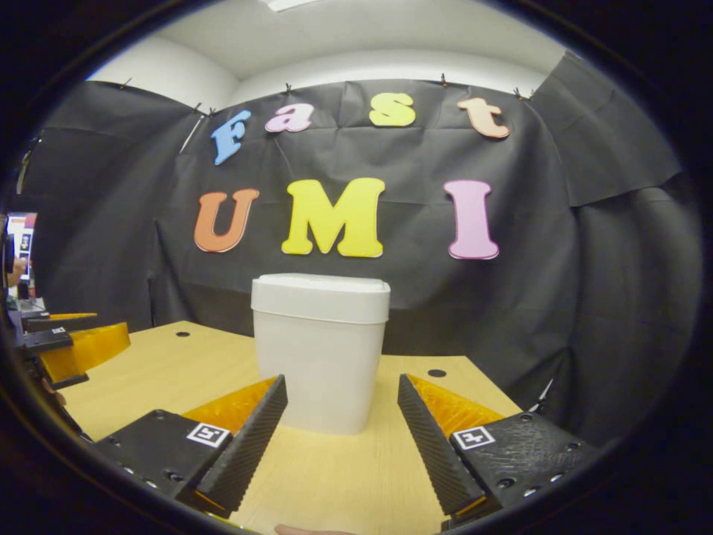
Measured from the camera, point (313, 162) is 81 cm away.
When point (507, 228) and point (391, 135) are compared by distance to the camera, the closer is point (507, 228).
Of the two, point (258, 141) and point (399, 426), the one nearest the camera is point (399, 426).
Point (414, 260) lies at roughly 72 cm from the camera.
From the look of it, point (368, 148) is 79 cm from the camera.
From point (391, 135) to point (368, 148) it is 11 cm.
